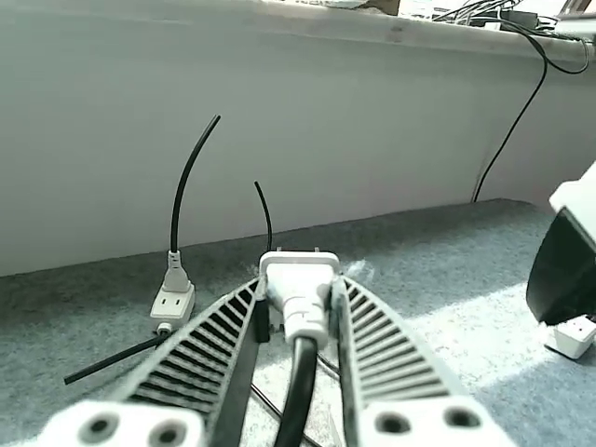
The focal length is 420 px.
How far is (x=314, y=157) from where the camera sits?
534mm

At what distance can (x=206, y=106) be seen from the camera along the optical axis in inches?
17.25

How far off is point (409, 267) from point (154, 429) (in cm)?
44.4

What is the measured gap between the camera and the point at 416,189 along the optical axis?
648 millimetres

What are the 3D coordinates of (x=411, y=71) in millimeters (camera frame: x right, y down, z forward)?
(145, -198, 547)

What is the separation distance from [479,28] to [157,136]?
415mm

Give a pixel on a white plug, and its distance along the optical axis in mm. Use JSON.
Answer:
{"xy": [300, 305], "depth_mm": 120}

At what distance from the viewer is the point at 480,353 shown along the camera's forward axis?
356 millimetres

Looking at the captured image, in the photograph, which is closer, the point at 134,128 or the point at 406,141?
the point at 134,128

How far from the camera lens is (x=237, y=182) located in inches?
19.53

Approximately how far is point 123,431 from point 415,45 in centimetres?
51.2

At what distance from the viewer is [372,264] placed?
0.491 metres

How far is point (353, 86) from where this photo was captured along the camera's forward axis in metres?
0.515

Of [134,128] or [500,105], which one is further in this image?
[500,105]

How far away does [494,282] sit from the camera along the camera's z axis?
470mm

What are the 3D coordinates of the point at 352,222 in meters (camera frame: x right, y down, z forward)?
(0.077, -0.003, 0.601)

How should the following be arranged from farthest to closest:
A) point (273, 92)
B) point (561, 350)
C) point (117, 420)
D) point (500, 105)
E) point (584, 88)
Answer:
point (584, 88) > point (500, 105) > point (273, 92) > point (561, 350) > point (117, 420)

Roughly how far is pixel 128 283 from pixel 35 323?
8.6 centimetres
